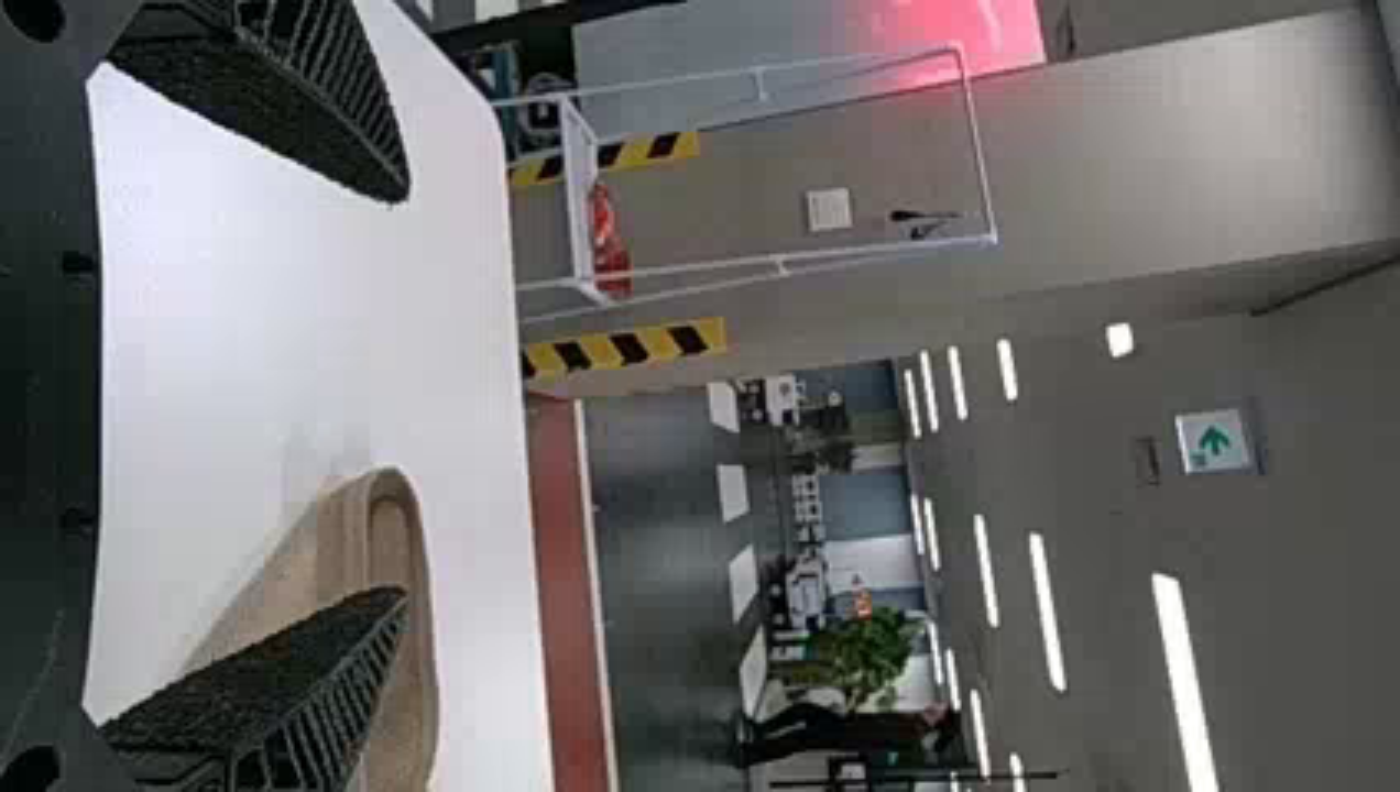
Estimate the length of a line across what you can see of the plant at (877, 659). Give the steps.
True size: about 115.4 cm
Opposite edges: (823, 681), (909, 647)
Size in the image = sqrt((909 - 823)^2 + (681 - 647)^2) = 92 px
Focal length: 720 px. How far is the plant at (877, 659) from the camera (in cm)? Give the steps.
Depth = focal length * true size / size in the image = 720 * 115.4 / 92 = 903.1 cm
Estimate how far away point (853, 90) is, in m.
2.226
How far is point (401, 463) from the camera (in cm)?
46.0
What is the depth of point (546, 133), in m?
2.422
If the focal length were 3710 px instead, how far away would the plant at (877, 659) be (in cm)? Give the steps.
Depth = focal length * true size / size in the image = 3710 * 115.4 / 92 = 4653.6 cm
